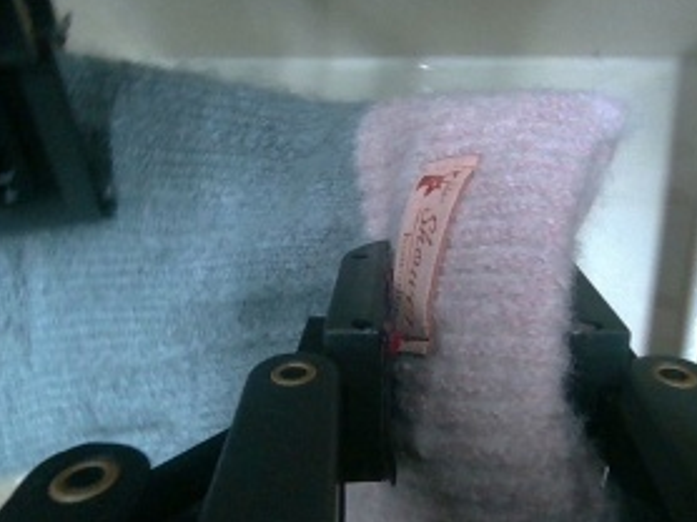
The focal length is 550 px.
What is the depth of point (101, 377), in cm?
11.5
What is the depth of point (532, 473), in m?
0.08
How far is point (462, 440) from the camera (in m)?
0.08
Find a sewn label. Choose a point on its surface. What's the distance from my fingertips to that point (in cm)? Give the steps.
Where the fingertips would meet: pixel (447, 307), depth: about 11.4 cm
Sewn label: pixel (447, 174), depth: about 9.7 cm
Ahead = object depth - fingertip depth = 9.7 - 11.4 = -1.7 cm
Right of the fingertips: about -0.1 cm
Down from the fingertips: about -2.5 cm
Distance = sqrt(ahead^2 + right^2 + down^2) = sqrt((-1.7)^2 + (-0.1)^2 + (-2.5)^2) = 3.0 cm
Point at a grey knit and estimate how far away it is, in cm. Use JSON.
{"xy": [66, 337], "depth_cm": 11.4}
